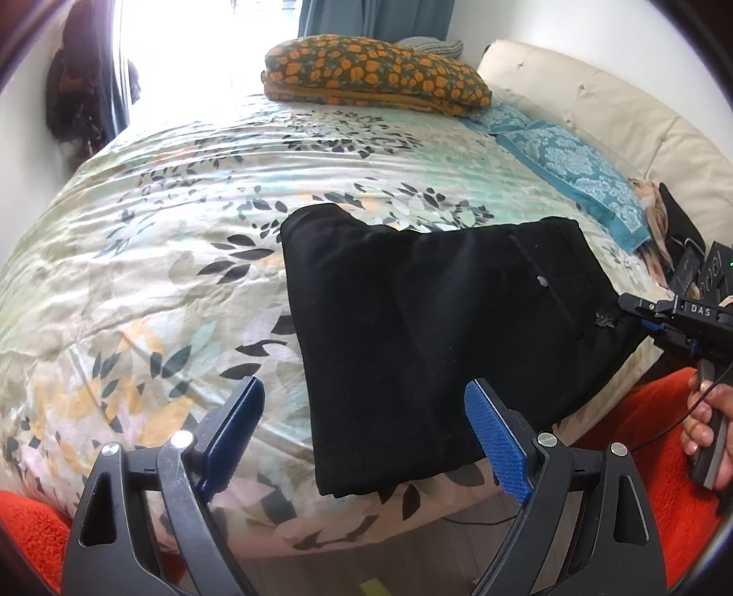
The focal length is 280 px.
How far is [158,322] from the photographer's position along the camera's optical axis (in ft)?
0.675

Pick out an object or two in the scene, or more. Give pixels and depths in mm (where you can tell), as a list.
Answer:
- cream headboard (596, 101)
- small pale button (542, 281)
- leaf-patterned bedspread (161, 229): 296 mm
- teal patterned pillow (573, 170): 635 mm
- orange-flowered pillow (376, 74): 782 mm
- black pants (412, 321): 211 mm

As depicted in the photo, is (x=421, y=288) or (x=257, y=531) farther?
(x=421, y=288)

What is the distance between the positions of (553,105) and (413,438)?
56.37 inches

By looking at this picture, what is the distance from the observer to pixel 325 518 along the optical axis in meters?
0.141

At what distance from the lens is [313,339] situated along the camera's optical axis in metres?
0.194

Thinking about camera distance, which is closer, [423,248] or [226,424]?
[226,424]

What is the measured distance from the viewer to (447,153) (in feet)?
2.158

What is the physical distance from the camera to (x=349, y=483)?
13.5 centimetres

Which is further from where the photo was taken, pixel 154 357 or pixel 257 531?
pixel 154 357

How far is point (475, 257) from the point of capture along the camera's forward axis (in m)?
0.248

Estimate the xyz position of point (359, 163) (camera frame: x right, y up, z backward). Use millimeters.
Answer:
(-8, 269, -496)

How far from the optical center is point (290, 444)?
16.3 centimetres

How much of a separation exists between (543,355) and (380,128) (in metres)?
0.784

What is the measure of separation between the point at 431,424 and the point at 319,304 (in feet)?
0.379

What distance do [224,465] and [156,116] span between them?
4.382 feet

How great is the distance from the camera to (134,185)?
0.375 metres

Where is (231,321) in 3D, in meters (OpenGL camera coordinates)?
(-0.111, -0.014, -0.219)
